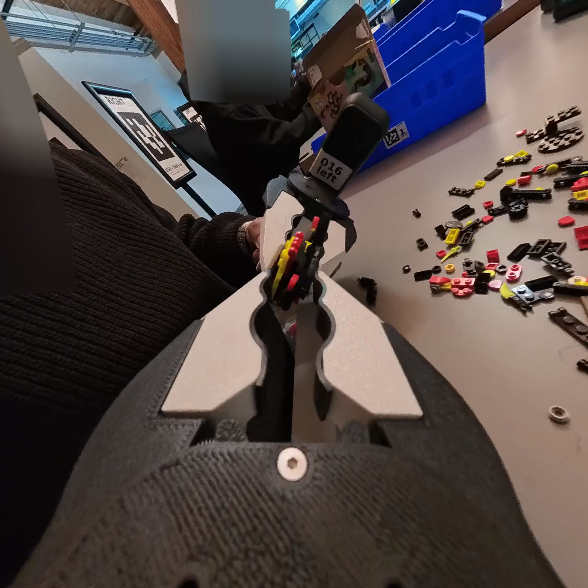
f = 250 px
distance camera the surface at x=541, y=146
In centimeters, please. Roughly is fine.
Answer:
I'd estimate 26 centimetres.
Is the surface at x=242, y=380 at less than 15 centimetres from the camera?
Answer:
Yes.
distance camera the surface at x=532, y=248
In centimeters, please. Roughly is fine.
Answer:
The depth is 20 centimetres.
